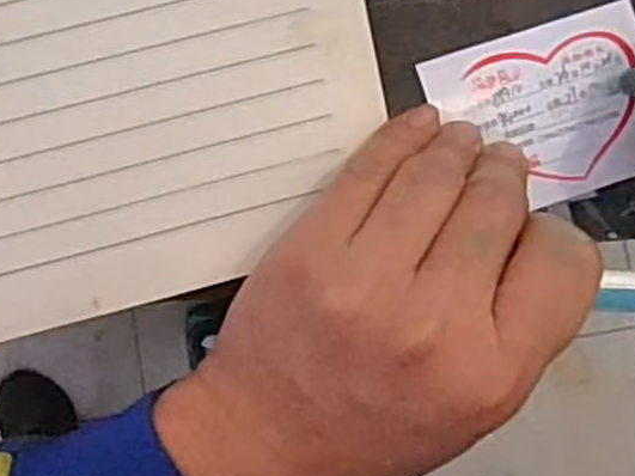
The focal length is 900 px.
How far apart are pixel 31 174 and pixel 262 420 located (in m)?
0.10

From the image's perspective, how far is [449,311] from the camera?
23.6 centimetres

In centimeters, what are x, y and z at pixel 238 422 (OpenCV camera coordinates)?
(-2.3, 5.2, 25.9)

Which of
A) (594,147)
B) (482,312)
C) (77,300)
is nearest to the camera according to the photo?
(482,312)

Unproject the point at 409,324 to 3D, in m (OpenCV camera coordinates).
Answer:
(0.023, 0.022, 0.233)

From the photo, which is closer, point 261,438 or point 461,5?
point 261,438

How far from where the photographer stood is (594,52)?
1.011ft

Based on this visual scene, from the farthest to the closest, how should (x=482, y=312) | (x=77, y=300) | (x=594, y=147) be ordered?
(x=594, y=147)
(x=77, y=300)
(x=482, y=312)

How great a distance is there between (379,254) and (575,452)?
1.45 metres

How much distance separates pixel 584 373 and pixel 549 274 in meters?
1.41

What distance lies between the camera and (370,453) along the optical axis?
25.1cm

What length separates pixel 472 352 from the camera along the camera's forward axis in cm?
23.5

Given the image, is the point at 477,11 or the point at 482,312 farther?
the point at 477,11

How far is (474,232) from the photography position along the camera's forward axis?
246 mm

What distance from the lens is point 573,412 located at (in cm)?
158.1

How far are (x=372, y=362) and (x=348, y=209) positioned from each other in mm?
45

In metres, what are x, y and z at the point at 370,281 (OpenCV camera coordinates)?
(0.013, 0.011, 0.237)

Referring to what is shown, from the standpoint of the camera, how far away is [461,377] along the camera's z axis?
0.769ft

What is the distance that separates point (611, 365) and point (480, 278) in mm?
1426

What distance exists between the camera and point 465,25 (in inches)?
11.96

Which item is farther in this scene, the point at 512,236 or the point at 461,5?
the point at 461,5

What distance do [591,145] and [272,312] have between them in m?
0.13

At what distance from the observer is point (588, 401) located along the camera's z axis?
5.184 feet
